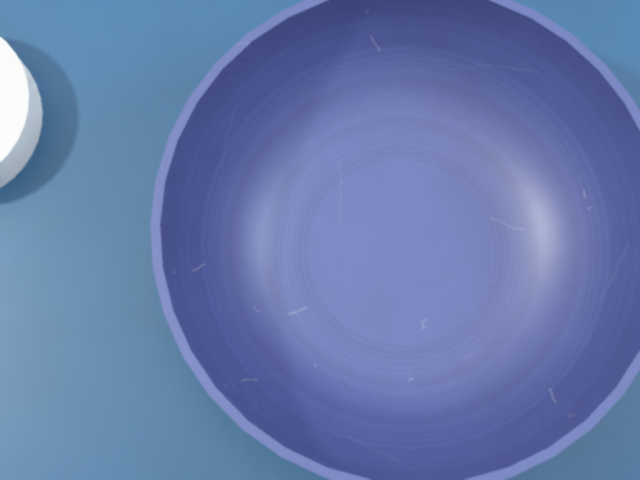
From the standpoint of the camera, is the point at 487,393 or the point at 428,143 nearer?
the point at 487,393

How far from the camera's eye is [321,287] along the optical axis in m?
0.361

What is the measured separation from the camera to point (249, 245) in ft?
1.171

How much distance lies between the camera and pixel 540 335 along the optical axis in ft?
1.148

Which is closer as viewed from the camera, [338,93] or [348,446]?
[348,446]

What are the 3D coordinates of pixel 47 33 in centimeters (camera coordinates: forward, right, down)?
(38.2, -10.1, -7.7)

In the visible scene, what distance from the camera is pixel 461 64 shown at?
358 mm

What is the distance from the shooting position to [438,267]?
36.3 cm

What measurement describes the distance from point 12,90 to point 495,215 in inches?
6.91

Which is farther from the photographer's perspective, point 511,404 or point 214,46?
point 214,46

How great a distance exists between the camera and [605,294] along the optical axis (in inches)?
13.37

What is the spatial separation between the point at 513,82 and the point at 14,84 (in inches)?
6.83

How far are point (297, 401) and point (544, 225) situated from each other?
106 millimetres

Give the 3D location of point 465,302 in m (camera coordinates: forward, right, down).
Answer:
(0.360, 0.051, 0.022)

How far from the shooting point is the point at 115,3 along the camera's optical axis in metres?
0.385

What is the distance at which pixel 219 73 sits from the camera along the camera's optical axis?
32.6 centimetres

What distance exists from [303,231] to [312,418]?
6.8 cm

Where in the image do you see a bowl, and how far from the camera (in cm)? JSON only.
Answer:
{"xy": [405, 237], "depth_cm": 36.4}
